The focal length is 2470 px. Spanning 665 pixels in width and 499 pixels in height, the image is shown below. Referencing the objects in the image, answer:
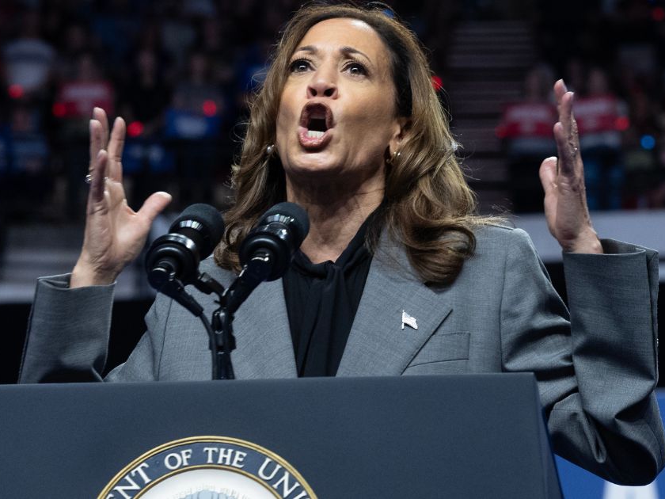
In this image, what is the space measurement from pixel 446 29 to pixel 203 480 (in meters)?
16.5

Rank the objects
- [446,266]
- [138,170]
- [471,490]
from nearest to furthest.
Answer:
[471,490], [446,266], [138,170]

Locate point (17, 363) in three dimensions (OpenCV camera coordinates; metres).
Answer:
(-1.22, 0.44, 9.61)

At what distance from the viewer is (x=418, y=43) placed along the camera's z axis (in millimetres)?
4467

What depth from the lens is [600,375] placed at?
3310 mm

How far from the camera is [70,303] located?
3464 millimetres

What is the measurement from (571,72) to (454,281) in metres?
12.2

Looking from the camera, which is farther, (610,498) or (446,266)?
(610,498)

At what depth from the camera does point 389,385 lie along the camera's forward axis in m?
2.51

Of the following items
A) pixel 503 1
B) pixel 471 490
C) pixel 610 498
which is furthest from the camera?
pixel 503 1

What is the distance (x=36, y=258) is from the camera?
1354cm

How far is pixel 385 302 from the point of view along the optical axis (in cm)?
360

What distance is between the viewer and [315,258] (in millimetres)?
4040

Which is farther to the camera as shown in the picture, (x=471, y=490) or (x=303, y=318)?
(x=303, y=318)

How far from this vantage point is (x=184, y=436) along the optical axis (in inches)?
99.0

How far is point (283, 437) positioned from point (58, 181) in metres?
11.8

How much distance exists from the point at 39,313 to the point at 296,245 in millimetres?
565

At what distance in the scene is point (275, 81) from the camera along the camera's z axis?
14.0 feet

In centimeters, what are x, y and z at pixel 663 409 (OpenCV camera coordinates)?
(90, 43, 669)

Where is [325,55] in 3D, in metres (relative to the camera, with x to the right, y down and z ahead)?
(-0.01, -0.32, 4.06)

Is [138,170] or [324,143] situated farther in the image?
[138,170]

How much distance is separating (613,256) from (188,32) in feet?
47.4

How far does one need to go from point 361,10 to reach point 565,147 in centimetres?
111
